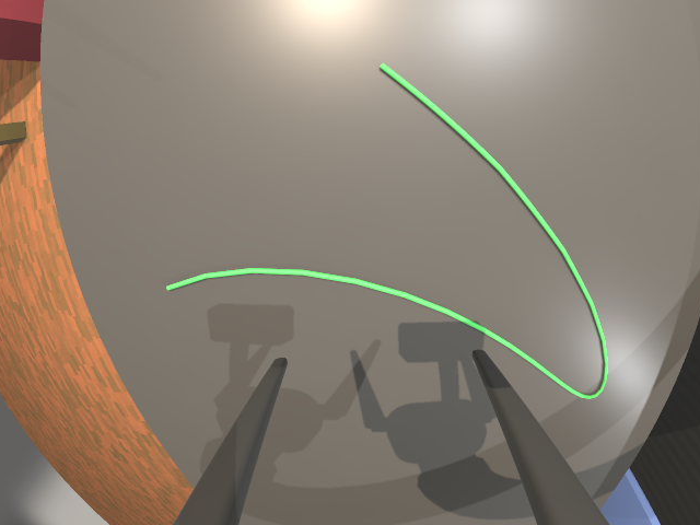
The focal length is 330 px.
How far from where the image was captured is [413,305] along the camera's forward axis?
24.8 cm

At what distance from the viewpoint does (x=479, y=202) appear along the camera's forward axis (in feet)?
0.71

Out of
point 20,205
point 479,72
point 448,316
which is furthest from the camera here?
point 20,205

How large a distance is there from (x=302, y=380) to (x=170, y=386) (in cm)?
15.8

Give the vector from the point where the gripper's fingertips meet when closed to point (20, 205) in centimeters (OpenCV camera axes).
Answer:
(-189.7, -36.0, 108.6)

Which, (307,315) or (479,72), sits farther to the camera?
(307,315)

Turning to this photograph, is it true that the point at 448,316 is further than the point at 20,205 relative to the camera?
No

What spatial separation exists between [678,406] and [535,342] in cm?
50.2

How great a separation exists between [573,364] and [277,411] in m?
0.29

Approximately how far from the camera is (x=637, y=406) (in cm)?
27.6

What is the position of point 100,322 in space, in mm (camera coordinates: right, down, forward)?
(-274, 64, 290)

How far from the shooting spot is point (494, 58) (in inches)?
7.05

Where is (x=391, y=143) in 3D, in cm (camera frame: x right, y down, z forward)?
(2.6, -7.8, 20.8)

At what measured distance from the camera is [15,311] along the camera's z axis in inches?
59.71

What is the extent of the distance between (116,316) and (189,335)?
0.09m

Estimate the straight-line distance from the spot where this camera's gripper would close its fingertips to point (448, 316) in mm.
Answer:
134

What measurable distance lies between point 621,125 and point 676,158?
0.08 m

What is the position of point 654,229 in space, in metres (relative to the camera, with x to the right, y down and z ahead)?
(0.266, -0.030, 0.204)

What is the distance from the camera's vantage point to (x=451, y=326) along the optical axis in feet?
0.83

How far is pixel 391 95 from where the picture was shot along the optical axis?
19.7cm

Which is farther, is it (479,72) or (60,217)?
(60,217)

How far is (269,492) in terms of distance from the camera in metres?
0.37

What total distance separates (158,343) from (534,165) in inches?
14.31

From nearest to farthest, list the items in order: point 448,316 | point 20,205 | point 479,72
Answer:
point 479,72 < point 448,316 < point 20,205

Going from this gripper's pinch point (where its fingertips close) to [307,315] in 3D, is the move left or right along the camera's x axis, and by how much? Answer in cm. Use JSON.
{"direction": "left", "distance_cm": 4.5}

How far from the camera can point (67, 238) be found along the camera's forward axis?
25.8 cm
